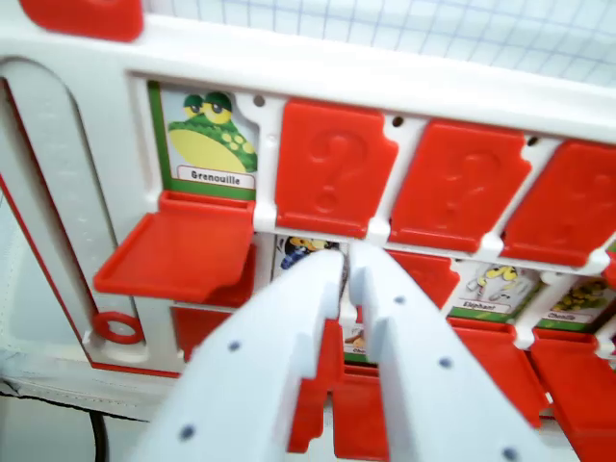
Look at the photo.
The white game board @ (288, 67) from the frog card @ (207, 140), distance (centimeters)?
3 centimeters.

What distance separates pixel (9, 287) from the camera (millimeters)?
157 millimeters.

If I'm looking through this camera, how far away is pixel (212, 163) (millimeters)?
90 millimeters.

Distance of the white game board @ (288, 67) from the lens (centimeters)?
7 centimeters.

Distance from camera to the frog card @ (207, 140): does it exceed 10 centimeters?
No.

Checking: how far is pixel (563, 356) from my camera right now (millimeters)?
117 millimeters.

